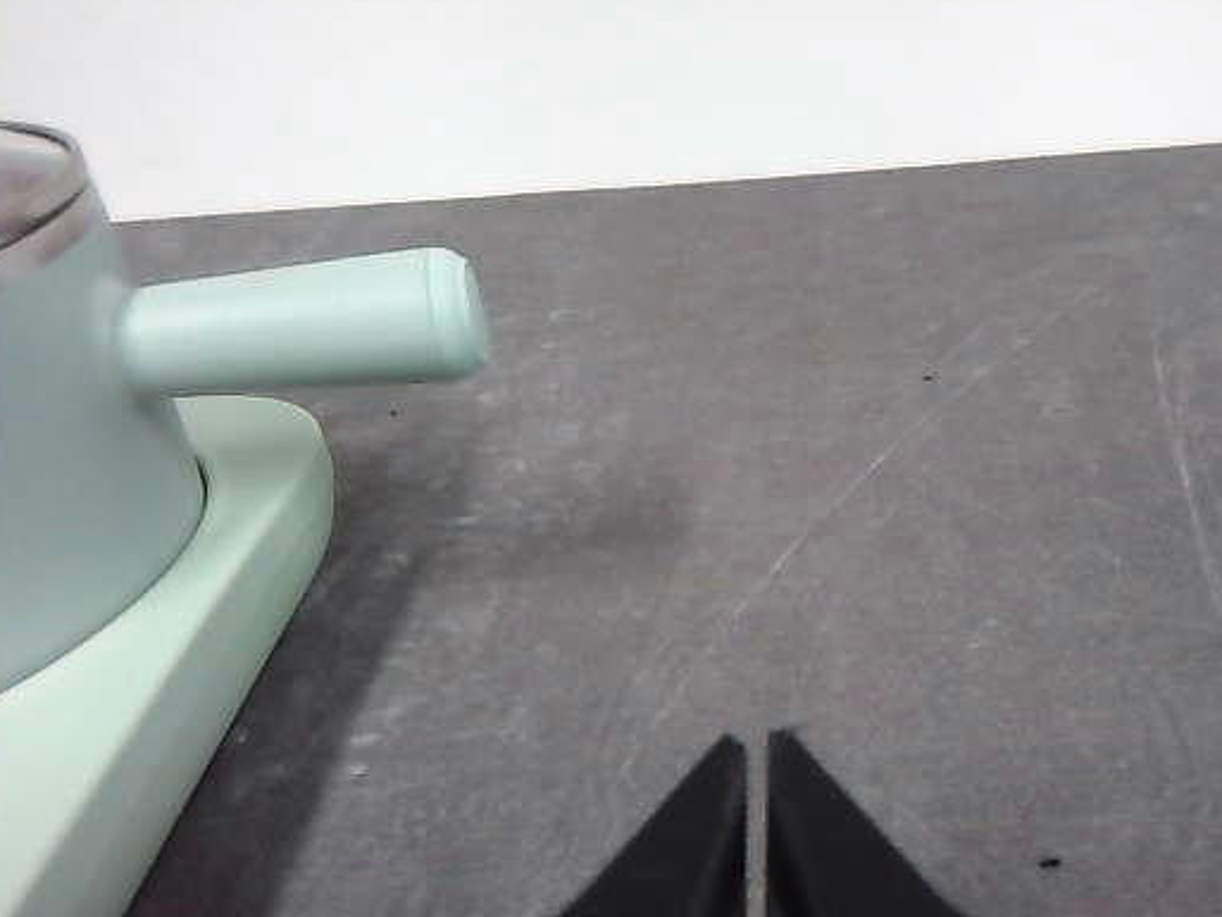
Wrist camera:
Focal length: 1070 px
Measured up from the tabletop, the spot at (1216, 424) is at 0.0 centimetres.
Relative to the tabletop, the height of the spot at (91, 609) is 6.2 centimetres.
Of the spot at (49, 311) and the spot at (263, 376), the spot at (263, 376) is lower.
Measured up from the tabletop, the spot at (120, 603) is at 5.9 centimetres.
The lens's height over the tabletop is 21.1 centimetres.
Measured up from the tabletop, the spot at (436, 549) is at 0.0 centimetres.
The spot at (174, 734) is 4.4 centimetres above the tabletop.
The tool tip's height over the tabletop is 11.8 centimetres.
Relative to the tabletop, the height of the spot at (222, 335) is 11.6 centimetres.
